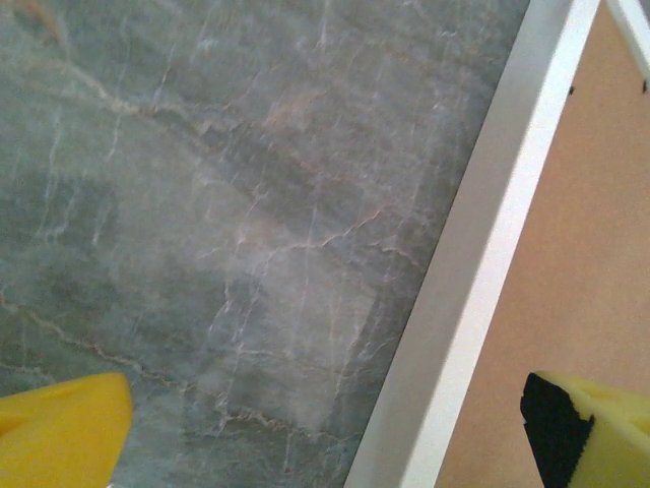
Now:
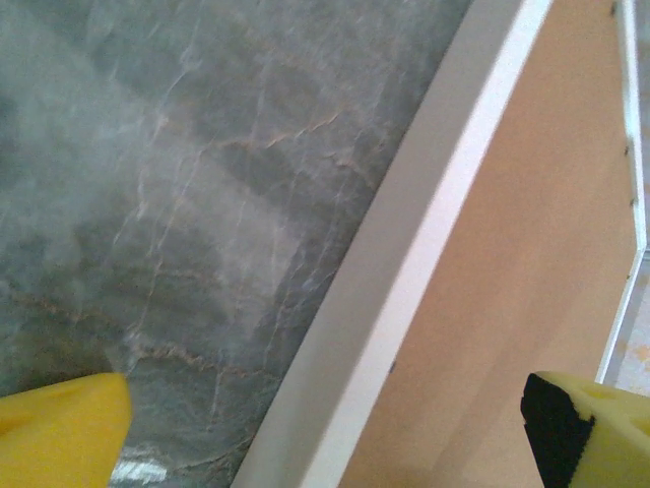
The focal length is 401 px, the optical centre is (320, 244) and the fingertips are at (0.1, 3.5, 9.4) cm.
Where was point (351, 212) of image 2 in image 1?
[399, 289]
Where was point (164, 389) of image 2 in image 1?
[245, 447]
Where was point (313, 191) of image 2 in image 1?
[362, 276]
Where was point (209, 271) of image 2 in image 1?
[279, 349]
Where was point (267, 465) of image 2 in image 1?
out of view
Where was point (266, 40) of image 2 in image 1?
[316, 165]
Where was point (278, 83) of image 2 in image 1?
[328, 196]
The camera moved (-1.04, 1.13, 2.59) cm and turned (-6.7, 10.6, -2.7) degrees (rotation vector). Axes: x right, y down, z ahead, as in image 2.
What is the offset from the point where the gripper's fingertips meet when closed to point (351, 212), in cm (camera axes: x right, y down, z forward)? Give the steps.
Same point in image 1: (399, 289)
Lens distortion: small
Without the rotation = (399, 289) rotated by (6.7, -10.6, 2.7) degrees = (322, 243)
Shift in y = 243 - 212 = 31 px
Pixels from centre = 243 - 244 = -1 px
Depth = (focal length * move down - pixels from centre * move ahead) / shift = (401 * 1.13 - (-1) * 2.59) / 31 = (453.13 - (-2.59)) / 31 = 455.72 / 31 = 14.7 cm
Right of the camera = (x - centre x) * depth / focal length = (351 - 320) * 14.7 / 401 = 1.1 cm
Down from the camera = (y - centre y) * depth / focal length = (212 - 244) * 14.7 / 401 = -1.2 cm
From the fingertips = (right, down, depth) - fingertips = (1.1, -1.2, 14.7) - (0.1, 3.5, 9.4) = (1.0, -4.7, 5.3) cm
Between the fingers? no
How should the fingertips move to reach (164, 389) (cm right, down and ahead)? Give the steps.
Same point in image 1: (245, 447)
Lens distortion: small
Without the rotation = (245, 447) rotated by (6.7, -10.6, 2.7) degrees = (162, 395)
Shift in y = 395 - 389 = 6 px, too small to triangulate
Depth by eye ≈ 10.7 cm
Right of the camera = (x - centre x) * depth / focal length = (164 - 320) * 10.7 / 401 = -4.2 cm
Down from the camera = (y - centre y) * depth / focal length = (389 - 244) * 10.7 / 401 = 3.9 cm
From the fingertips = (right, down, depth) - fingertips = (-4.2, 3.9, 10.7) - (0.1, 3.5, 9.4) = (-4.3, 0.4, 1.3) cm
Between the fingers? maybe
